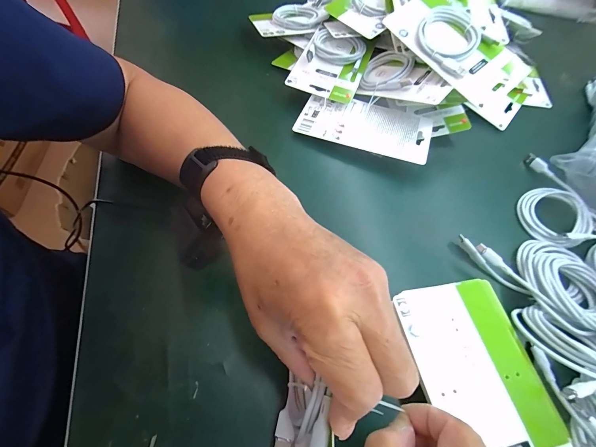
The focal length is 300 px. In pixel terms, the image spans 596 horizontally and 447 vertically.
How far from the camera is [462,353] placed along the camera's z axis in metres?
0.26

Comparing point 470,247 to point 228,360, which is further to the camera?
point 470,247

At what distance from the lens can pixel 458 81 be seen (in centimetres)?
36.9

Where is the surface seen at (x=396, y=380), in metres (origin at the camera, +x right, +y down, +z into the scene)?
(0.047, 0.075, 0.141)

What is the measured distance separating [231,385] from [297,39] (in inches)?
20.12

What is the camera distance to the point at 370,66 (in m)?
0.46

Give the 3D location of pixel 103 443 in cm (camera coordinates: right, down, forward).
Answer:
(-14.3, 16.1, 21.7)

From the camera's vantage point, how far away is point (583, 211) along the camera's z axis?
1.183 ft

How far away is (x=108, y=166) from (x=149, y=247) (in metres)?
0.12

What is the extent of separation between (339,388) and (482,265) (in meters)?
0.27

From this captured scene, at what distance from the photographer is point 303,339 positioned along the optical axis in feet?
0.46

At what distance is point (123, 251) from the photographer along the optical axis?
29.5 cm

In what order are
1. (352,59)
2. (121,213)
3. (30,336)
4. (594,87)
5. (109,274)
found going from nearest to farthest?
(30,336), (109,274), (121,213), (352,59), (594,87)

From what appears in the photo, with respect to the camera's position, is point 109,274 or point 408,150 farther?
point 408,150

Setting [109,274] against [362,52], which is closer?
[109,274]

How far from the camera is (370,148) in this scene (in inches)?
15.37

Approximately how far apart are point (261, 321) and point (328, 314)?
58 mm

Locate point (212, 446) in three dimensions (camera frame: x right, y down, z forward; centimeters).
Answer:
(-6.5, 17.0, 22.5)

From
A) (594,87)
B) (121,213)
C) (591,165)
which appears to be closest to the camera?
(121,213)

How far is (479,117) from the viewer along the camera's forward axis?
1.502ft

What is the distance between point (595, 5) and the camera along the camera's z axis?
62.8 centimetres

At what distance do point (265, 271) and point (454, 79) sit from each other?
0.36m

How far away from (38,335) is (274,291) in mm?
222
